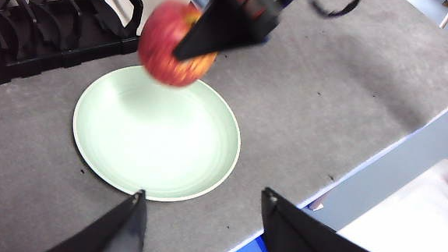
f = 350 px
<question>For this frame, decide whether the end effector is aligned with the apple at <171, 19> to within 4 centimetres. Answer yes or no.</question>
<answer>no</answer>
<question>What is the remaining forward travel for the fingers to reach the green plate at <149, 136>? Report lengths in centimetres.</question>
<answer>The green plate at <149, 136>: 28.8 centimetres.</answer>
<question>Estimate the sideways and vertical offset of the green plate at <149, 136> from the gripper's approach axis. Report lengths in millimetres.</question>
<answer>It's 68 millimetres left and 88 millimetres down.</answer>
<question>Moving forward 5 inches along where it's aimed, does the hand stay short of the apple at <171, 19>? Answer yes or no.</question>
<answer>yes</answer>
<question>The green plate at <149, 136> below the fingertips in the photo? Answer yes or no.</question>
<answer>No.</answer>
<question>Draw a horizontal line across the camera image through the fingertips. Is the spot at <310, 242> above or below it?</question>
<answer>The spot at <310, 242> appears below the fingertips in the camera image.</answer>
